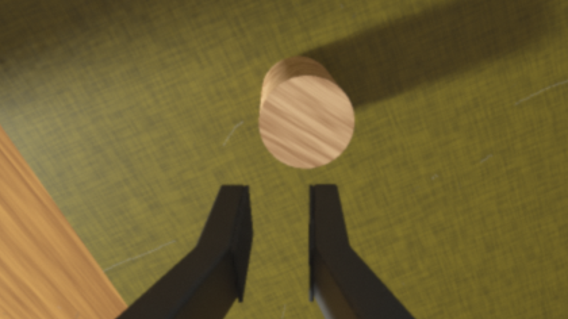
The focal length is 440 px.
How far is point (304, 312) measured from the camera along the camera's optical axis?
0.906 ft

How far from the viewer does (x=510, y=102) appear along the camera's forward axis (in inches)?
9.15

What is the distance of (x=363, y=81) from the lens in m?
0.23

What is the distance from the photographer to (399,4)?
21.4cm

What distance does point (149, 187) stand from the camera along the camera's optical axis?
9.62 inches

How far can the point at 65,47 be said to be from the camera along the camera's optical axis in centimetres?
21.9

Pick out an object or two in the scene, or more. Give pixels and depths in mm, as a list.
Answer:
- cylinder (304, 114): 169 mm

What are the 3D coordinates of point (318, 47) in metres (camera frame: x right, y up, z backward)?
(0.018, 0.057, -0.221)

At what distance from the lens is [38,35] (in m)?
0.22

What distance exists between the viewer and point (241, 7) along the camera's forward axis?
0.21 meters

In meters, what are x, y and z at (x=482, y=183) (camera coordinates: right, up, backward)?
(0.117, -0.014, -0.249)

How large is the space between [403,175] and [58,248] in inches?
7.75
